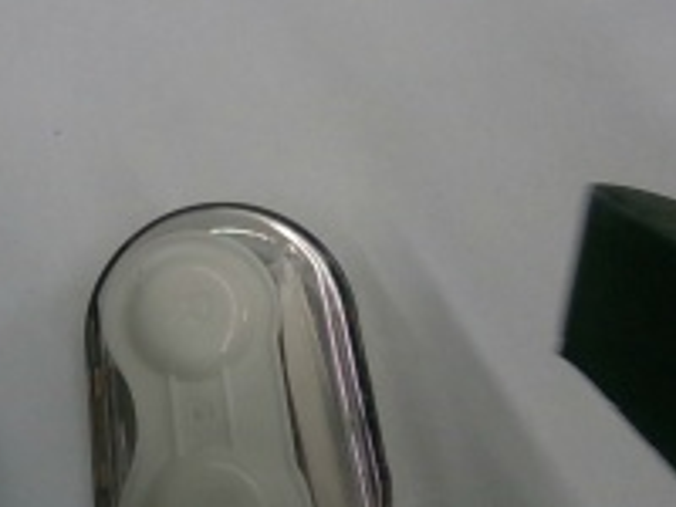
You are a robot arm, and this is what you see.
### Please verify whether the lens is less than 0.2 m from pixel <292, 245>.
yes

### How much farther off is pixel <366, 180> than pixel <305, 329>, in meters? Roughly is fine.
approximately 0.03 m

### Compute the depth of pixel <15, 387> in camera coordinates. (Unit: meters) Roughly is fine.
approximately 0.12 m

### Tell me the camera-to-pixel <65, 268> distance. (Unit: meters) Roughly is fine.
approximately 0.13 m

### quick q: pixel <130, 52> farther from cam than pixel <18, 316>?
yes

